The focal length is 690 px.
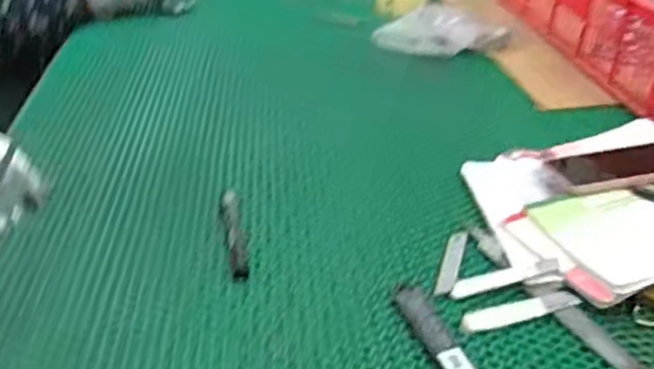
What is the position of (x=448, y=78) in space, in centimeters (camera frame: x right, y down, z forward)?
(17.9, -15.6, 101.5)

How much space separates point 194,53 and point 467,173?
0.50 metres

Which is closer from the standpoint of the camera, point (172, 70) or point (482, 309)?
point (482, 309)

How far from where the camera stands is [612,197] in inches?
27.65

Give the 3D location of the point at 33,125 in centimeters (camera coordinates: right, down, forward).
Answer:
(-39.0, -7.8, 91.2)

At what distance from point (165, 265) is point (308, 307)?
0.509ft

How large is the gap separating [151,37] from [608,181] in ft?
2.43

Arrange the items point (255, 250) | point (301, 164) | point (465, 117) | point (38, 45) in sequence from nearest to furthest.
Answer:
point (255, 250) → point (301, 164) → point (465, 117) → point (38, 45)

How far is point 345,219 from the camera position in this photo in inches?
29.05

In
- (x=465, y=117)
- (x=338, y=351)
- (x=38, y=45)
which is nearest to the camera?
(x=338, y=351)

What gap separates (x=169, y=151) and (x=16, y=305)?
0.29 m

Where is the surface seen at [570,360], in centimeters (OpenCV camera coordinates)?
(20.3, 14.6, 57.0)

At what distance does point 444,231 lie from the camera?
0.71 meters

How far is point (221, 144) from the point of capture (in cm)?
86.9

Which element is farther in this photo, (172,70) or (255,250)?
(172,70)

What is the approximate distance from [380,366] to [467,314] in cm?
10.0

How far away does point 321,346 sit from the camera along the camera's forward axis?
0.59 metres

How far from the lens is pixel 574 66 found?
1.05m

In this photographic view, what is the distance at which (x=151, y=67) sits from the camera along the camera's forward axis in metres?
1.03

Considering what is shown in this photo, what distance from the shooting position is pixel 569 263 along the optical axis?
25.51 inches

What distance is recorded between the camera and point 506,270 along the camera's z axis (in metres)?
0.65

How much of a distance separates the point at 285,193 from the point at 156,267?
6.82 inches

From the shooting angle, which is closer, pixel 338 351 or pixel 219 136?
pixel 338 351
